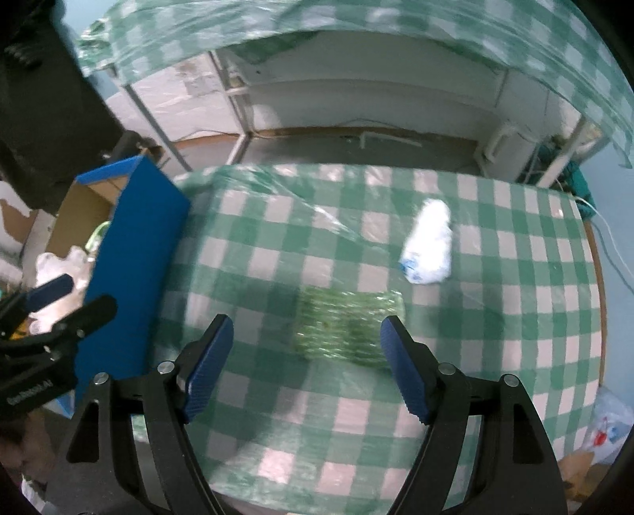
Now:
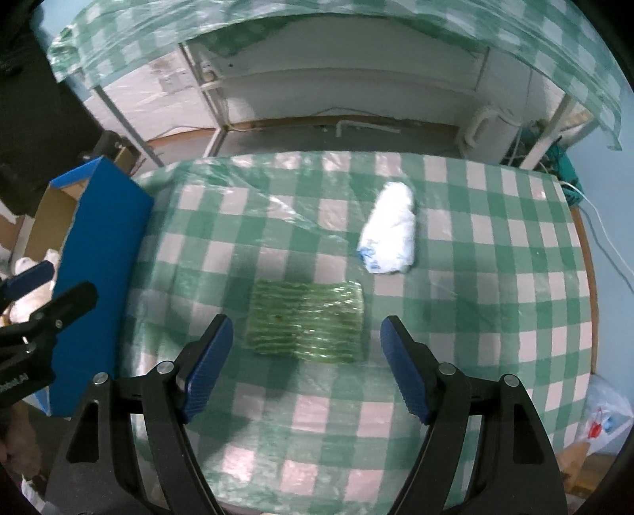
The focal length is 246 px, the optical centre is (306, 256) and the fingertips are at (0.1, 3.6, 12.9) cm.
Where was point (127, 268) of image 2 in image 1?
[162, 270]
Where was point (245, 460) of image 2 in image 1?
[283, 463]
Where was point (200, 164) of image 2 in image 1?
[241, 170]
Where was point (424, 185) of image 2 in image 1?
[458, 202]
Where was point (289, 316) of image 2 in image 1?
[336, 323]
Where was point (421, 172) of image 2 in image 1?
[455, 190]
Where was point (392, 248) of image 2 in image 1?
[433, 261]
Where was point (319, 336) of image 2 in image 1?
[364, 342]
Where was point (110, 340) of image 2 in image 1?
[141, 344]
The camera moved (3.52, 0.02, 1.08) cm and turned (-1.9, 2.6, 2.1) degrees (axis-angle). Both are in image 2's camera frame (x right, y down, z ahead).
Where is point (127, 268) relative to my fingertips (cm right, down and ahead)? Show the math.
Match in image 1: (162, 270)
Lens distortion: too large to triangulate
Depth by eye ≈ 25.0 cm
Right of the camera ≈ -22.7 cm
Down from the camera ≈ 1.5 cm
Offset = (right, down, depth) − fingertips = (-22.7, 1.5, 25.0) − (0.1, 3.6, 12.9) = (-22.8, -2.1, 12.1) cm
Between the fingers? no
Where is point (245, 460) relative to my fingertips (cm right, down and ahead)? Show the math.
Match in image 1: (283, 463)
Lens distortion: too large to triangulate
Depth by eye ≈ 16.7 cm
Right of the camera ≈ -5.8 cm
Down from the camera ≈ 19.5 cm
Offset = (right, down, depth) − fingertips = (-5.8, 19.5, 16.7) − (0.1, 3.6, 12.9) = (-5.9, 15.9, 3.8) cm
Between the fingers? no
